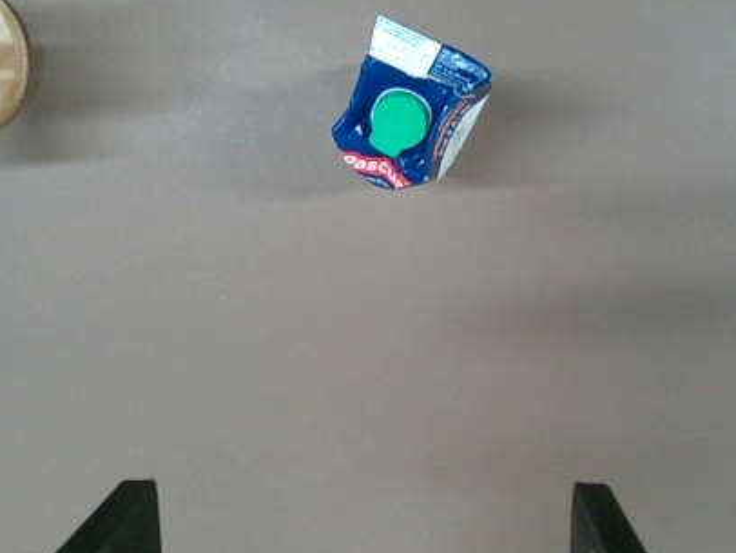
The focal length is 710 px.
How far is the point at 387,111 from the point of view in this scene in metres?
0.381

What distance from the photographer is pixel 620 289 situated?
0.569 m

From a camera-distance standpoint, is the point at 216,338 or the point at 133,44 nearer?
the point at 133,44

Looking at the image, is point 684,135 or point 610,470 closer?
point 684,135

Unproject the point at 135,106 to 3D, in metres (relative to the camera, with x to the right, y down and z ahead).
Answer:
(-0.189, -0.139, 0.580)

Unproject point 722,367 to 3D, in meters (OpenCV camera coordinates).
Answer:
(0.298, 0.076, 0.573)

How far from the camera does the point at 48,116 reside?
589 mm

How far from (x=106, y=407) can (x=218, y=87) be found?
0.974ft

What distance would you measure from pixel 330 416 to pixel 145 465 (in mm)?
176

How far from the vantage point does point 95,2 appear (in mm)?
566

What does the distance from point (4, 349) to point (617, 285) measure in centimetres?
53.1

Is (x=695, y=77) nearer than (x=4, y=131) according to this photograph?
Yes

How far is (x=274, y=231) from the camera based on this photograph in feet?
1.932

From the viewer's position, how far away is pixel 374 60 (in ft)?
1.212

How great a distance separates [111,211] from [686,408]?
513 millimetres

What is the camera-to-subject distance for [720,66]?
52.7cm

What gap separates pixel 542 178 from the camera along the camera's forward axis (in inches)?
21.96

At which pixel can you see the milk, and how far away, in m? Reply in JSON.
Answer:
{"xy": [408, 115], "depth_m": 0.379}
